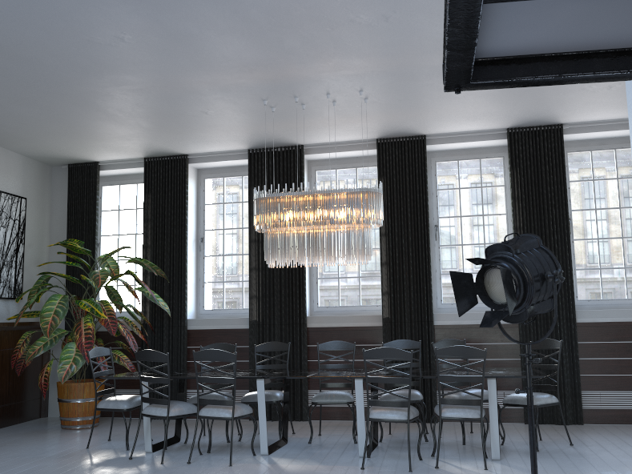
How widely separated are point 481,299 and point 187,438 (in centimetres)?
472

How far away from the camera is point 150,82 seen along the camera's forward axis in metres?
6.34

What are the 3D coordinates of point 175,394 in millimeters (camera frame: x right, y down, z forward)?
(-1730, 1930, 8855)

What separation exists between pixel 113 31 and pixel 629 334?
19.7ft

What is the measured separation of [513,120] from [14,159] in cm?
603

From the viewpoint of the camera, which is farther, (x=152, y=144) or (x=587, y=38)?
(x=152, y=144)

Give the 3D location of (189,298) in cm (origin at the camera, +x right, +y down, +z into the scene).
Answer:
(-162, 78, 916)

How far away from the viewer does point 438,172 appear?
28.5 ft

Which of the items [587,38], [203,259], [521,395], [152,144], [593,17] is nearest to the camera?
[593,17]

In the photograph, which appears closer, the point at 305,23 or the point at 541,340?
the point at 541,340

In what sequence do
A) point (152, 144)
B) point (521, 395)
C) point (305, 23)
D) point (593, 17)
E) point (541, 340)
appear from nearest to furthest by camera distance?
point (593, 17)
point (541, 340)
point (305, 23)
point (521, 395)
point (152, 144)

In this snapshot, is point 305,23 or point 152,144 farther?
point 152,144

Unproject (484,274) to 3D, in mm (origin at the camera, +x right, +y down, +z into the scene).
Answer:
(762, 168, 3203)

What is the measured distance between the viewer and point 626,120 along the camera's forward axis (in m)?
7.75

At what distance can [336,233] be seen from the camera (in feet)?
22.6

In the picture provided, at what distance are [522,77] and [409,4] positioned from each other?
9.48 ft

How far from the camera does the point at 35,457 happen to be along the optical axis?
6.58 m

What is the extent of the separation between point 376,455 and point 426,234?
9.35 ft

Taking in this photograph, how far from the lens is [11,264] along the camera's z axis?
28.6 feet

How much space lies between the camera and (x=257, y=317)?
8.67m

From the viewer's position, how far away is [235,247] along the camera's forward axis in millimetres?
9300

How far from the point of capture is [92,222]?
30.8 feet

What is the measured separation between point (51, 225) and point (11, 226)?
37.0 inches
